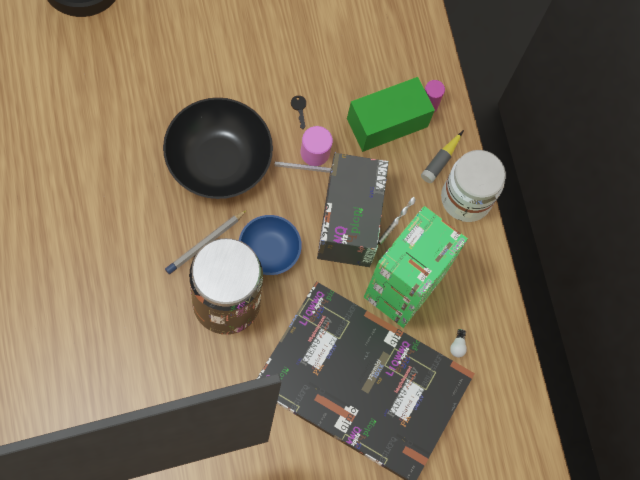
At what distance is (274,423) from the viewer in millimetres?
1420

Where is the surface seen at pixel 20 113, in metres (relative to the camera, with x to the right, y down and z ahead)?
(-0.397, -0.168, 1.522)

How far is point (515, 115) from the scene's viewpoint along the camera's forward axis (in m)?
2.434

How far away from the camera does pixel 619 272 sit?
2018 millimetres

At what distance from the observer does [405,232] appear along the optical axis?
4.405ft

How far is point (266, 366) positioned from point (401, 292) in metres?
0.199

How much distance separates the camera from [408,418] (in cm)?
141.8

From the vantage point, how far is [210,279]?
1.321 m

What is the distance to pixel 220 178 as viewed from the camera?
1.510 m

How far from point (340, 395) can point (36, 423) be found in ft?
1.221

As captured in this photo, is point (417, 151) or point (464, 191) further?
point (417, 151)

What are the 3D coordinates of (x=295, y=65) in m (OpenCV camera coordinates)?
(-0.034, -0.239, 1.574)

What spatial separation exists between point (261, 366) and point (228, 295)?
0.523ft

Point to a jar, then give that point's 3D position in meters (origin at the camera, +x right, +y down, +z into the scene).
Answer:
(226,286), at (-0.107, 0.053, 1.320)

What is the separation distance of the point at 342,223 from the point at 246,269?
0.158m

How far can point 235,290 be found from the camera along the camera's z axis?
1319 millimetres

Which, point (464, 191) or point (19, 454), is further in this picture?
point (464, 191)

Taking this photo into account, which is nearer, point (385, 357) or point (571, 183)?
point (385, 357)

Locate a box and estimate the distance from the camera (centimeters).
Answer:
(353, 210), 143.0 centimeters
